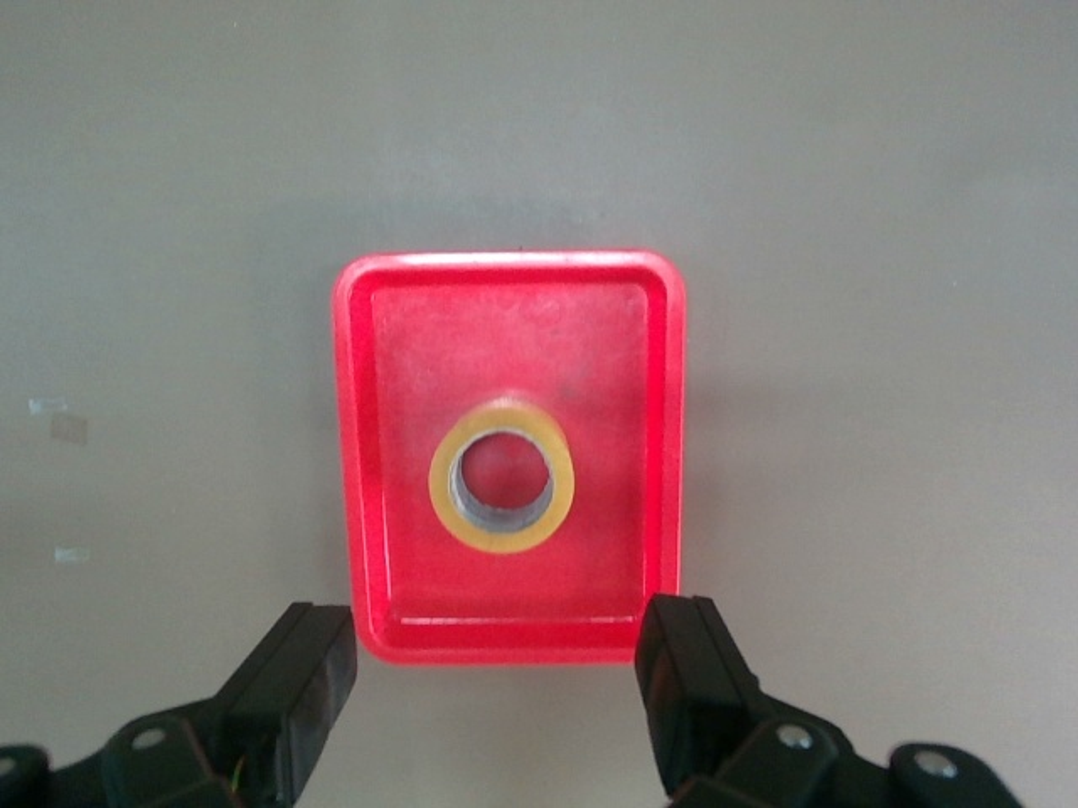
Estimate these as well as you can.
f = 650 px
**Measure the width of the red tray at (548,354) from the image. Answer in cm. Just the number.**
26.6

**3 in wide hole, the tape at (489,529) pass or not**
No

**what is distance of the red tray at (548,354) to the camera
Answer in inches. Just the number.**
20.6

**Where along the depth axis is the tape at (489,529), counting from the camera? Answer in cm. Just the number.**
50.6

